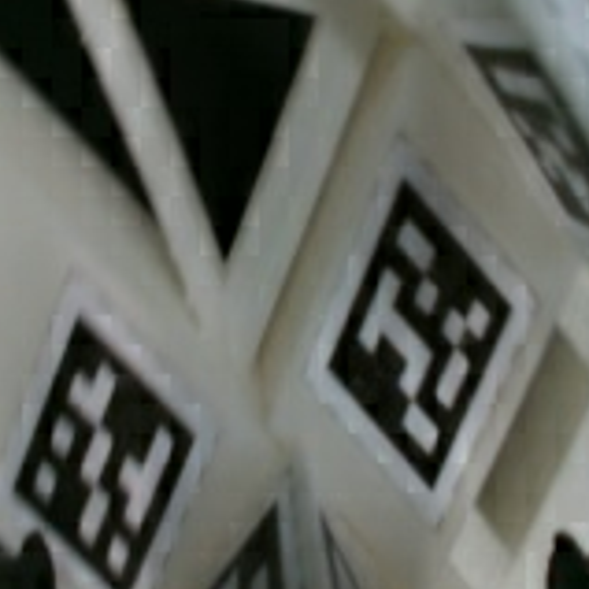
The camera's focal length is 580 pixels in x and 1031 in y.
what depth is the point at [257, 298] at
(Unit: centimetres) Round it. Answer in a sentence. The estimated depth of the point at [257, 298] from the camera is 10 cm.
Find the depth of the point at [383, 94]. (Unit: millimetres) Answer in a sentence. In this image, the depth of the point at [383, 94] is roughly 89 mm.
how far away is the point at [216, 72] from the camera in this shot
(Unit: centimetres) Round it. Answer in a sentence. Along the camera's viewing axis, the point at [216, 72] is 18 cm out.
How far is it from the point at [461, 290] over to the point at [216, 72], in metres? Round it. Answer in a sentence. From the point at [461, 290] to the point at [216, 72] it is 0.11 m.
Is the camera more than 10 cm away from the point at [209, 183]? yep
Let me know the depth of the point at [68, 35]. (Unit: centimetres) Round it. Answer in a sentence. The estimated depth of the point at [68, 35] from the camera is 17 cm.
